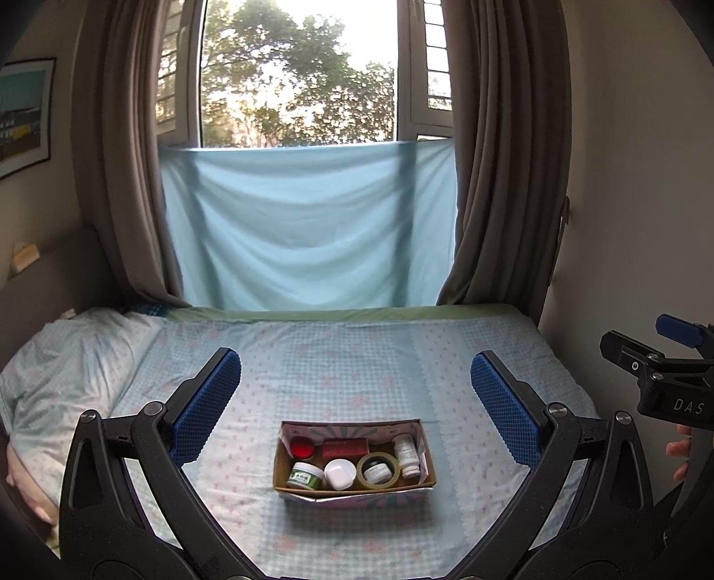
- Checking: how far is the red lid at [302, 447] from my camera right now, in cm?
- roughly 53.4 centimetres
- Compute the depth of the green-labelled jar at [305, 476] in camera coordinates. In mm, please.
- roughly 443 millimetres
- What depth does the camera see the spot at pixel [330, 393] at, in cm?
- roughly 72.1 centimetres
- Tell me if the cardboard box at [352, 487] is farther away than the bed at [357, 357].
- no
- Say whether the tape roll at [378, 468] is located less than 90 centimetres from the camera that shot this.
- yes
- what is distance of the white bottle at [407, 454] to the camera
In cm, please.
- roughly 50.9 centimetres
